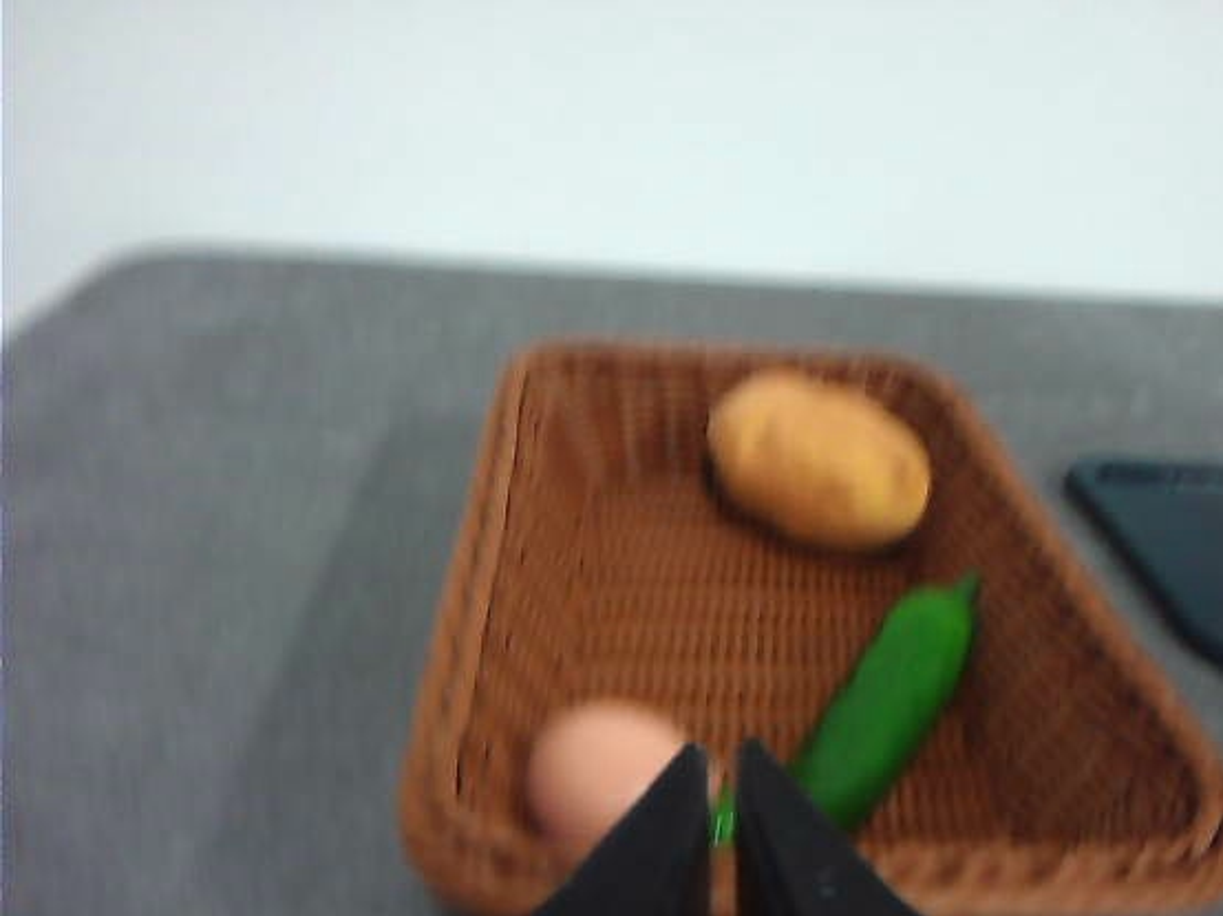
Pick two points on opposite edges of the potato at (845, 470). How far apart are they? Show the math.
True size ≈ 9.0 cm
Endpoints: (710, 431), (928, 494)
Apparent size = √((928 - 710)² + (494 - 431)²) = 227 px
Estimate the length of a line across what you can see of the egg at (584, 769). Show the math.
True size ≈ 4.2 cm
Endpoints: (537, 822), (644, 704)
Apparent size = √((644 - 537)² + (822 - 704)²) = 159 px
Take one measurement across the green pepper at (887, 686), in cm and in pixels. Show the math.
True size ≈ 2.8 cm
Endpoints: (856, 666), (935, 718)
Apparent size = √((935 - 856)² + (718 - 666)²) = 95 px
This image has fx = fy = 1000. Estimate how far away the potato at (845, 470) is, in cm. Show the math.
Depth = focal length × true size / apparent size = 1000 × 9.0 / 227 = 39.6 cm
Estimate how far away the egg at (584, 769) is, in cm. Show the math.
Depth = focal length × true size / apparent size = 1000 × 4.2 / 159 = 26.4 cm
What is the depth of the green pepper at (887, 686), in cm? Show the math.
Depth = focal length × true size / apparent size = 1000 × 2.8 / 95 = 29.5 cm
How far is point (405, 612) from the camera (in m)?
0.369
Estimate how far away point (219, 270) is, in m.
0.647
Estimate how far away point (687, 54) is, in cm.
64.3
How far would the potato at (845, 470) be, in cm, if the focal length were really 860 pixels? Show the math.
Depth = focal length × true size / apparent size = 860 × 9.0 / 227 = 34.1 cm
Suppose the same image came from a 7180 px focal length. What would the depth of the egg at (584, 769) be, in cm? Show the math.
Depth = focal length × true size / apparent size = 7180 × 4.2 / 159 = 189.7 cm
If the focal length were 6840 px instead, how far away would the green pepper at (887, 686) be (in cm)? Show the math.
Depth = focal length × true size / apparent size = 6840 × 2.8 / 95 = 201.6 cm
